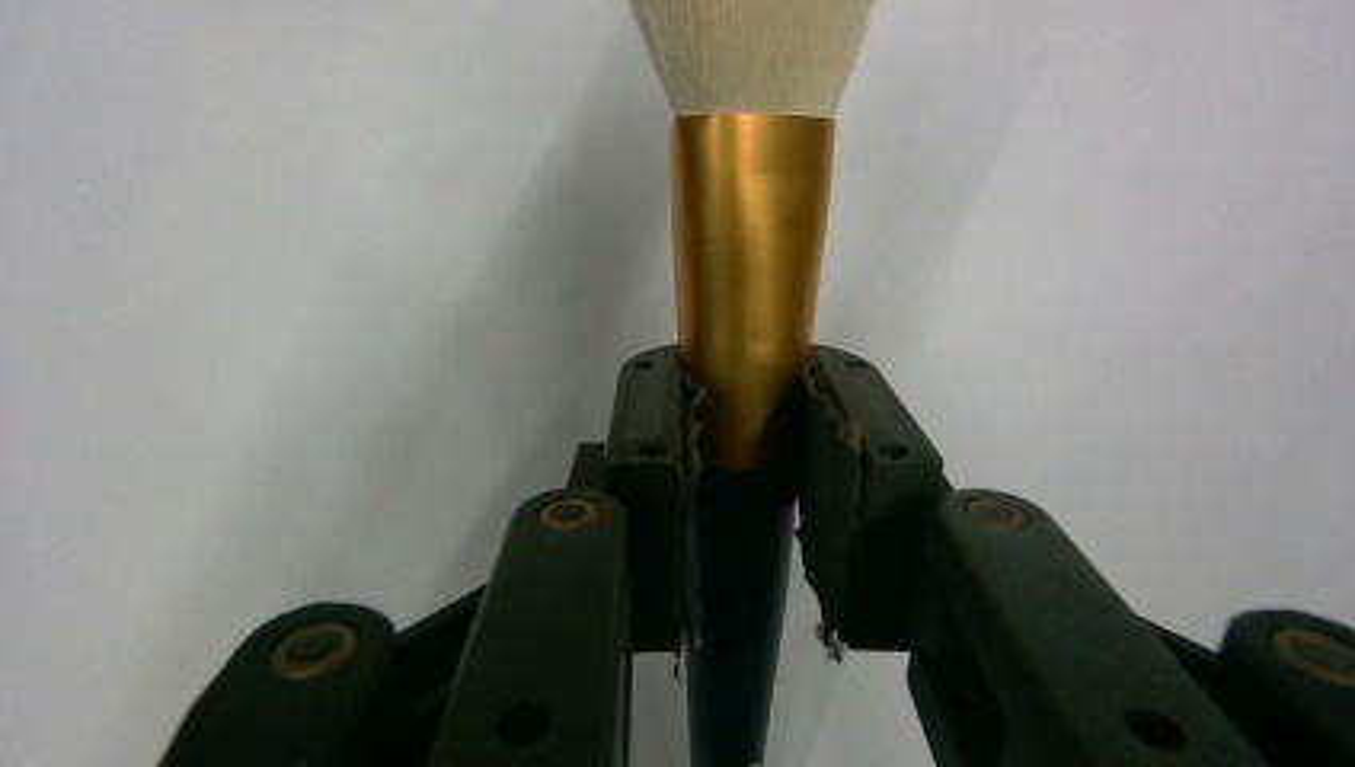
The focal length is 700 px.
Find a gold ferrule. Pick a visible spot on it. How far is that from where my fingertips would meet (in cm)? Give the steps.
Where the fingertips would meet: pixel (736, 430), depth ≈ 11.4 cm
Gold ferrule: pixel (749, 158), depth ≈ 7.5 cm
Forward = object depth − fingertip depth = 7.5 − 11.4 = -3.9 cm
Right of the fingertips ≈ -0.2 cm
Down from the fingertips ≈ -3.2 cm
Total distance = √(forward² + right² + down²) = √((-3.9)² + (-0.2)² + (-3.2)²) = 5.0 cm
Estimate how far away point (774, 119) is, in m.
0.074
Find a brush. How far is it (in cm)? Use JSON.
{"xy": [755, 55], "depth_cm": 7.2}
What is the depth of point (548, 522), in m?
0.068
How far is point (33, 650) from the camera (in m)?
0.158
